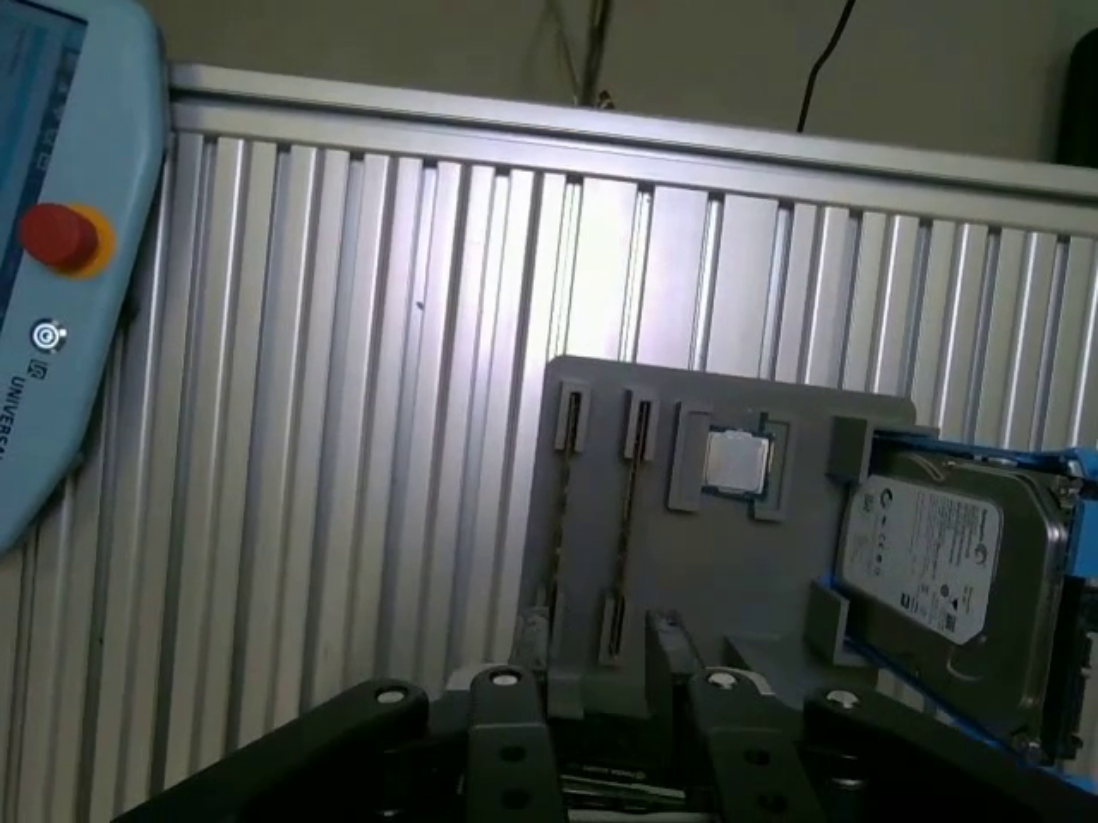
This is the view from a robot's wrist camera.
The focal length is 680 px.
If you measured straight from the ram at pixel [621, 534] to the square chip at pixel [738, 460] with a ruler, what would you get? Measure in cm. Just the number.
7.4
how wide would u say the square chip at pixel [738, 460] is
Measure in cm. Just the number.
3.3
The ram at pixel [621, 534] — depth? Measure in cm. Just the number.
36.9
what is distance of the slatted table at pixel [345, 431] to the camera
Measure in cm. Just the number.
37.4
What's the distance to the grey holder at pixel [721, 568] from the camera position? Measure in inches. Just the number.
14.8
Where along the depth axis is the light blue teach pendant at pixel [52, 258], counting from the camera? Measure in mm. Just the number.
317
